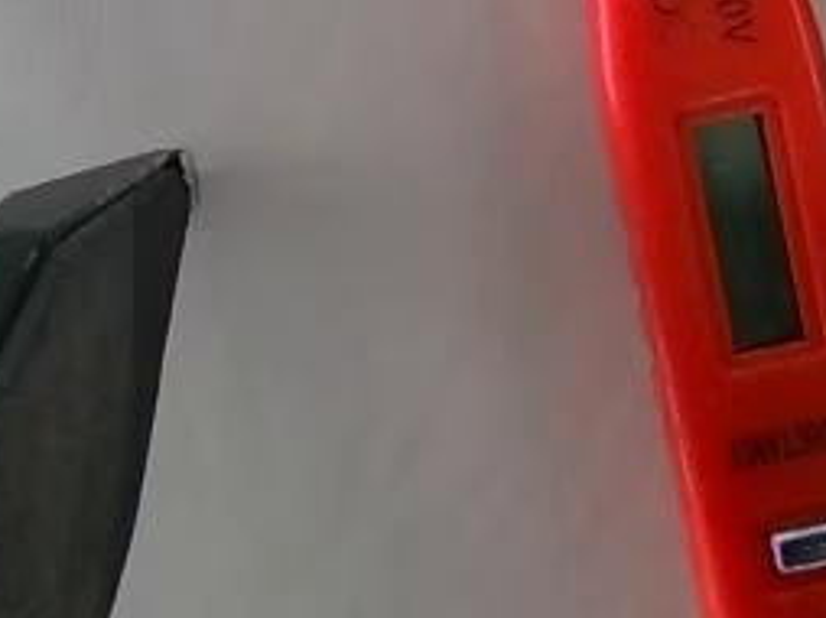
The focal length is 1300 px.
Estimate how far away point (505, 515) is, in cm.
10.4
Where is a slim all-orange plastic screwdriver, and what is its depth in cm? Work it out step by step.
Pixel: (736, 174)
Opposite edges: (598, 100), (821, 55)
Size in pixels = sqrt((821 - 598)**2 + (100 - 55)**2) = 227 px
Actual size ~ 1.6 cm
Distance from the camera = focal length * actual size / size in pixels = 1300 * 1.6 / 227 = 9.2 cm
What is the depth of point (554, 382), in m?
0.103
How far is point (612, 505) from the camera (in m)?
0.104
